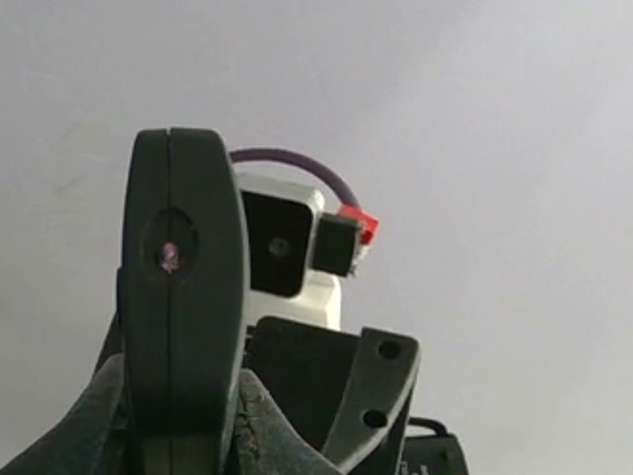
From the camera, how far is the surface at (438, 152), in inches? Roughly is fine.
It's roughly 30 inches from the lens.
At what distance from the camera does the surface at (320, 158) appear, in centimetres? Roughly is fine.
76 centimetres, roughly.
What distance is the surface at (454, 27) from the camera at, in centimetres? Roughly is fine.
Approximately 73 centimetres.
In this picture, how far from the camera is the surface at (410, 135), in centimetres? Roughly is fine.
I'd estimate 76 centimetres.
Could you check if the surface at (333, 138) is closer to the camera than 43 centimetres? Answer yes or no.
no
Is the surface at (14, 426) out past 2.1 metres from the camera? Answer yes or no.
no
